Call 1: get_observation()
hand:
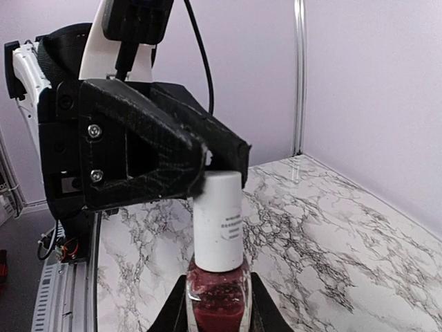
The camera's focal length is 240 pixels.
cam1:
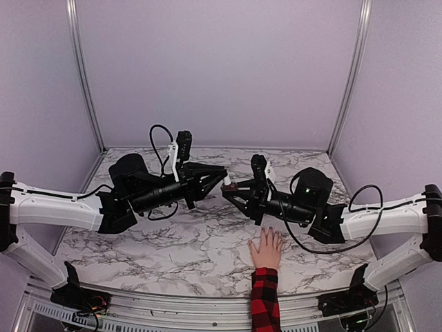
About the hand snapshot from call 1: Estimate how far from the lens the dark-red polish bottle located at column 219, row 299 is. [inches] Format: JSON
{"result_in": 2.5}
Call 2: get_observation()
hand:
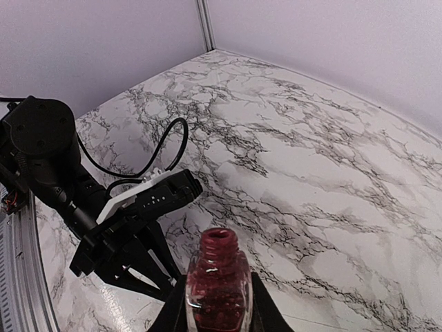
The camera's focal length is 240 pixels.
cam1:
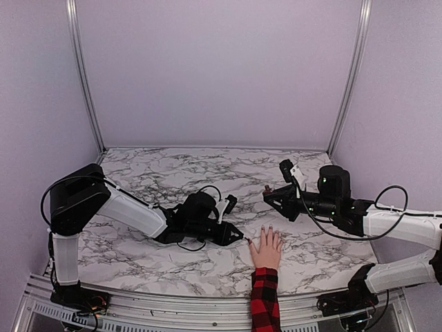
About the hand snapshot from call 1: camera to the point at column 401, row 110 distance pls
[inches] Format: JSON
{"result_in": 18.2}
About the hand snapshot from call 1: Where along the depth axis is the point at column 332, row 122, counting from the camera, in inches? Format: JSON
{"result_in": 28.3}
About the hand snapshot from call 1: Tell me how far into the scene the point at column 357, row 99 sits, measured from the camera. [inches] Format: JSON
{"result_in": 23.6}
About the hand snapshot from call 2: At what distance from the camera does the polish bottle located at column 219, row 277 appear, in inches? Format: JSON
{"result_in": 2.7}
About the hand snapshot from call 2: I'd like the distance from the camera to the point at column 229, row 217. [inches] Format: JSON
{"result_in": 12.6}
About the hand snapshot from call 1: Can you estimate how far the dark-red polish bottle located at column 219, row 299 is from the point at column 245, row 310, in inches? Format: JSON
{"result_in": 0.4}
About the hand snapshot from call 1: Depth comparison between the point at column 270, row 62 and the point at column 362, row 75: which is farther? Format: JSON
{"result": "point at column 270, row 62"}
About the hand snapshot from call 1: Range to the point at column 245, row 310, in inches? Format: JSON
{"result_in": 2.5}
